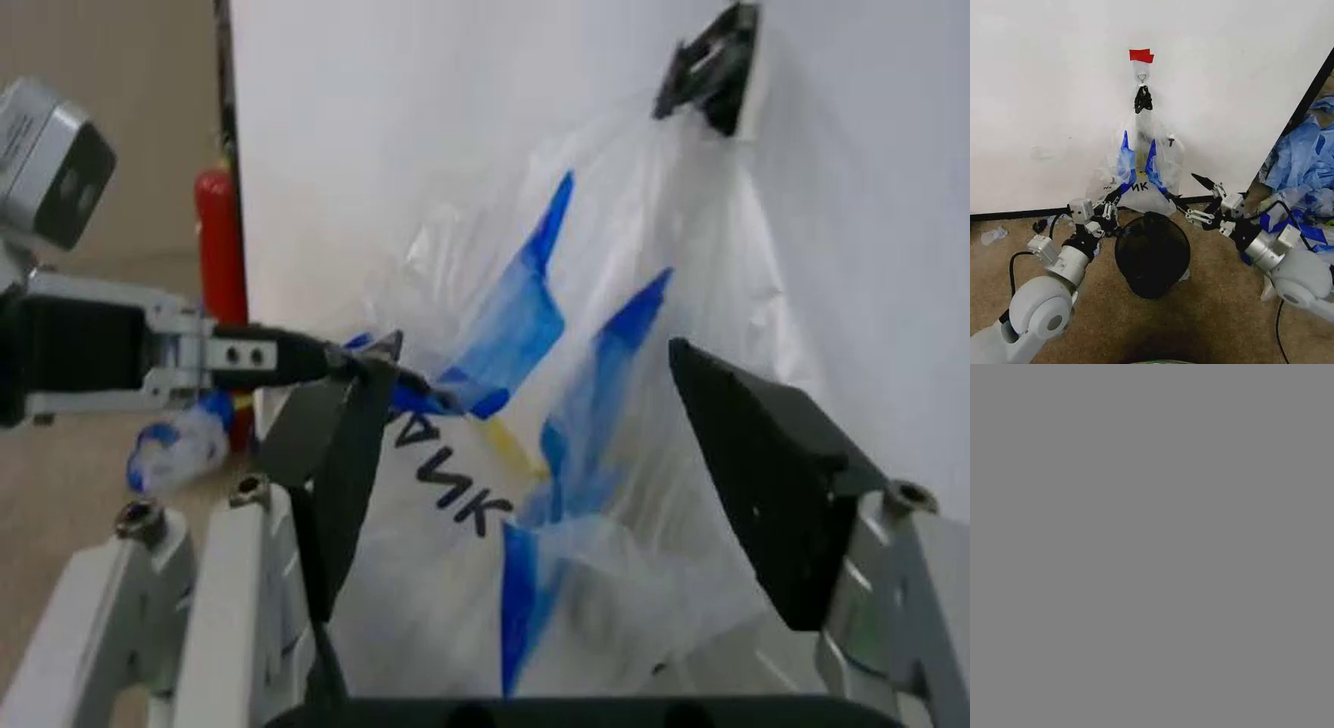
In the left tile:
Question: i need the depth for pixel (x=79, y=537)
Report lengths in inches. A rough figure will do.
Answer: Approximately 33 in.

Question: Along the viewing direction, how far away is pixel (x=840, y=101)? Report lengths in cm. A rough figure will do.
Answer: The depth is 28 cm.

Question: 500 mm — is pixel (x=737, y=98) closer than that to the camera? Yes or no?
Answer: Yes

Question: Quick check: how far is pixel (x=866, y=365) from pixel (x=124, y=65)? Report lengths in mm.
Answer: The distance is about 2129 mm.

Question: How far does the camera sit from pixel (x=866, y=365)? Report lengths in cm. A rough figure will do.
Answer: I'd say 28 cm.

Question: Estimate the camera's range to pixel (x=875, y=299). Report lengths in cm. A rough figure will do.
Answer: Around 28 cm.

